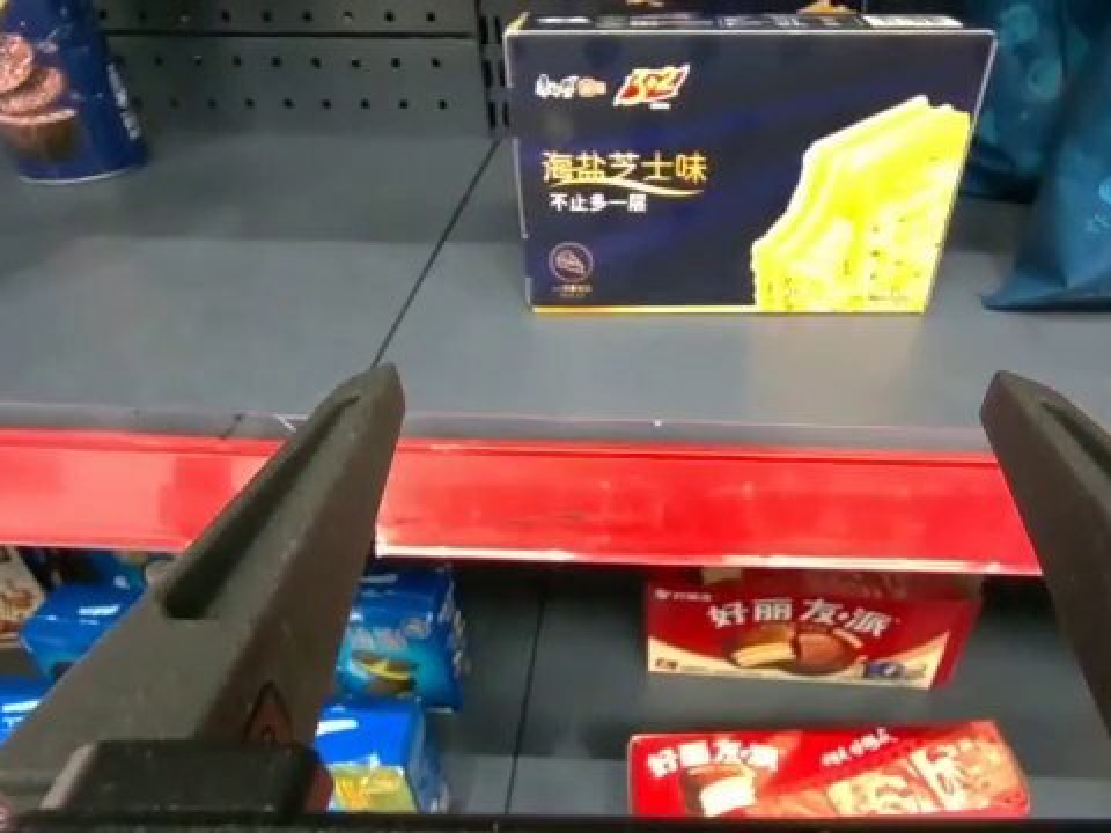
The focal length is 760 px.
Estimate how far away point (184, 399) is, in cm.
26.3
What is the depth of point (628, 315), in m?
0.310
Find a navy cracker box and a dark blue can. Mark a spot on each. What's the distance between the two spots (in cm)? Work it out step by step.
Navy cracker box: pixel (744, 139), depth ≈ 26.7 cm
Dark blue can: pixel (28, 45), depth ≈ 37.2 cm
Gap across the image ≈ 35.3 cm
Depth gap = 37.2 - 26.7 = 10.5 cm
Distance = √(gap across the image² + depth gap²) = √(35.3² + 10.5²) = 36.8 cm
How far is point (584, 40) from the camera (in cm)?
24.4
